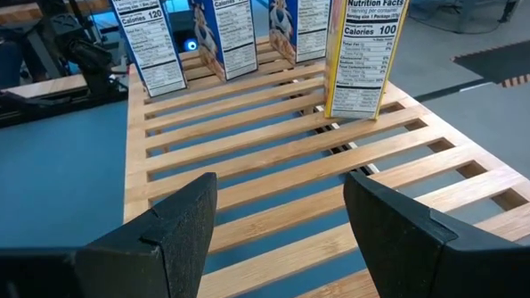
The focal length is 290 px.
Q1. If you stood opposite the camera facing the lens, which side is the yellow cereal box located at (370, 4) on, right or left?
(A) left
(B) right
A1. A

Q2. Is the part of the yellow cereal box located at (370, 4) lost if only the left half of the frame is kept?
(A) yes
(B) no
A2. A

